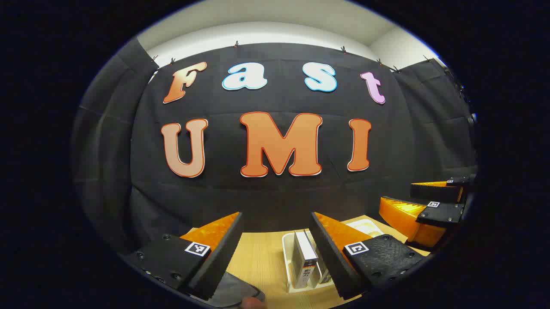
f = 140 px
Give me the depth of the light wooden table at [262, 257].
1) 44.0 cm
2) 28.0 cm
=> 1)
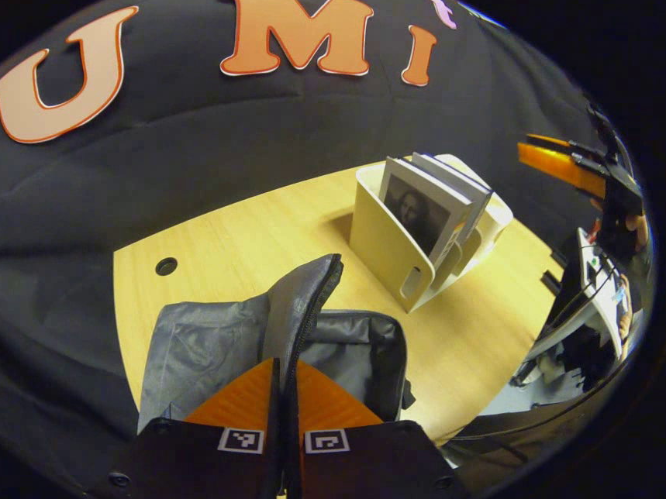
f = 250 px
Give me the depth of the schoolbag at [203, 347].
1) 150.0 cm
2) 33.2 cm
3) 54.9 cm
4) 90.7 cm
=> 2)
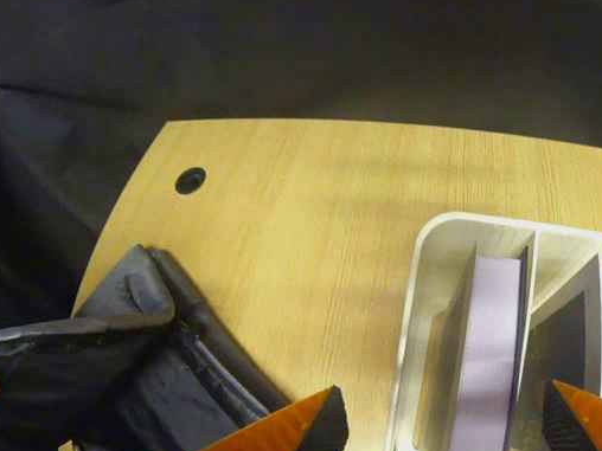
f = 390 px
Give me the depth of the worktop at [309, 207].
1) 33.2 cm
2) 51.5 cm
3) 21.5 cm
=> 2)
